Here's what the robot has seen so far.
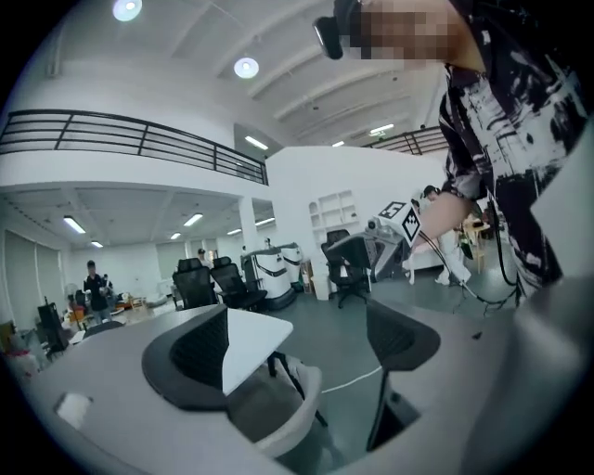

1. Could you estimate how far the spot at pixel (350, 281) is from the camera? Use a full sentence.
In this image, the depth of the spot at pixel (350, 281) is roughly 1.91 m.
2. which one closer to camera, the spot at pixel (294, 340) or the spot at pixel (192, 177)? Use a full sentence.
Out of the spot at pixel (294, 340) and the spot at pixel (192, 177), closest to the camera is the spot at pixel (294, 340).
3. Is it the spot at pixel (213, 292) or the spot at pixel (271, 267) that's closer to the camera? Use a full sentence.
Between the spot at pixel (213, 292) and the spot at pixel (271, 267), the one more in the foreground is the spot at pixel (213, 292).
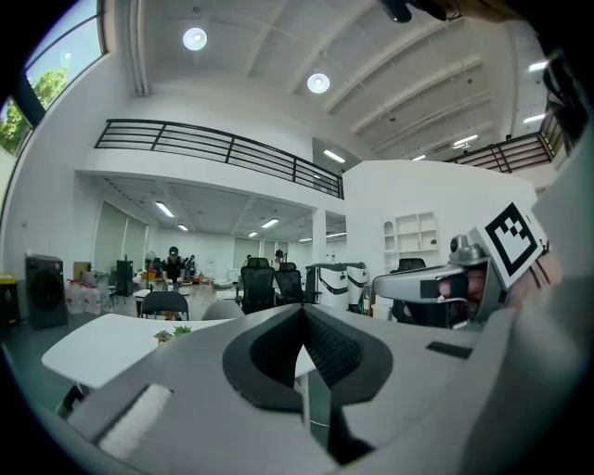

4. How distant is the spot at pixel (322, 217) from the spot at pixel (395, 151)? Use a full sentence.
Between the spot at pixel (395, 151) and the spot at pixel (322, 217), the distance is 6.30 m.
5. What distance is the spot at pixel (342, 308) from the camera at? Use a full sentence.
The spot at pixel (342, 308) has a depth from the camera of 2.26 m.
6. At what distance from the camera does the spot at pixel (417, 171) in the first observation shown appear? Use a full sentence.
The spot at pixel (417, 171) in the first observation shown appears at a camera distance of 2.22 m.
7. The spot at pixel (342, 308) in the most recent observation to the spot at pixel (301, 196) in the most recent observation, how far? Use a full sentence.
From the spot at pixel (342, 308) in the most recent observation to the spot at pixel (301, 196) in the most recent observation it is 2.52 m.
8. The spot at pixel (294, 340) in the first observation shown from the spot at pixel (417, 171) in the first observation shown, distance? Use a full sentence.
The segment joining the spot at pixel (294, 340) in the first observation shown and the spot at pixel (417, 171) in the first observation shown has a length of 3.64 m.
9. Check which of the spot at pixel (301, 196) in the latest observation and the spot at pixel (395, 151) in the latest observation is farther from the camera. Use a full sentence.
In terms of distance to the camera, between the spot at pixel (301, 196) in the latest observation and the spot at pixel (395, 151) in the latest observation the larger belongs to the spot at pixel (395, 151) in the latest observation.
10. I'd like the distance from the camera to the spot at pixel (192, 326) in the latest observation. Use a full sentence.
From where the picture was taken, the spot at pixel (192, 326) in the latest observation is about 0.62 m away.
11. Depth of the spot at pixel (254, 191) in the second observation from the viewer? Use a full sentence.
The spot at pixel (254, 191) in the second observation appears at a camera distance of 2.65 m.
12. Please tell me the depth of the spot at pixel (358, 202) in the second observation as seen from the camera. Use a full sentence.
The spot at pixel (358, 202) in the second observation is at a depth of 3.47 m.
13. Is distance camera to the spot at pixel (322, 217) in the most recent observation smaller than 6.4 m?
yes
